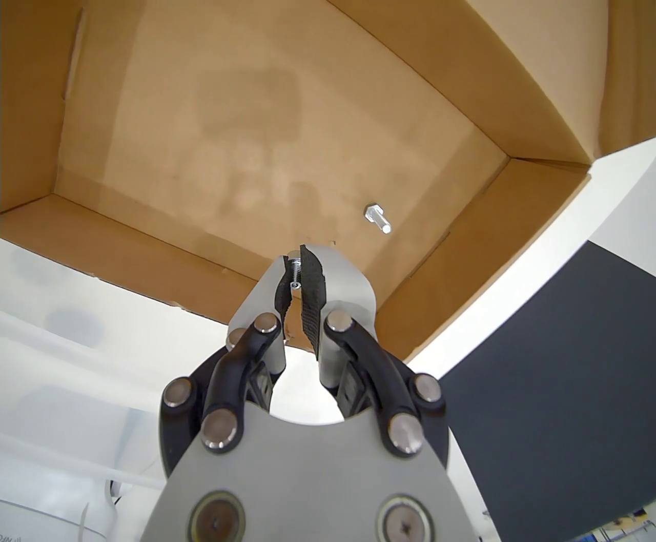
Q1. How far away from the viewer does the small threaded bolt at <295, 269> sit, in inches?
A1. 5.0 in

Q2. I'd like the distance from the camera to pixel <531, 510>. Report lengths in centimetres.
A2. 52.8 cm

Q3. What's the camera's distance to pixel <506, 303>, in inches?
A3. 10.6 in

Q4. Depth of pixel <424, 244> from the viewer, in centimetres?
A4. 22.3 cm

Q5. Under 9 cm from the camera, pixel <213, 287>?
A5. no

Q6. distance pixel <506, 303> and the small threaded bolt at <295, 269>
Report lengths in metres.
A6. 0.275 m

